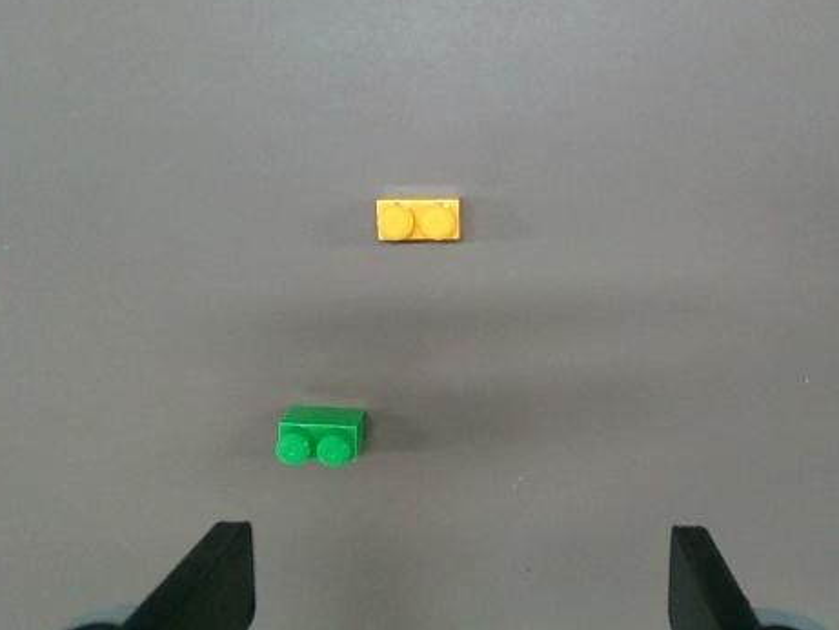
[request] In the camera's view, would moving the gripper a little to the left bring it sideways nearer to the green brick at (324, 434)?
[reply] Yes
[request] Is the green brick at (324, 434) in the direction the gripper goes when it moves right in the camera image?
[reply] No
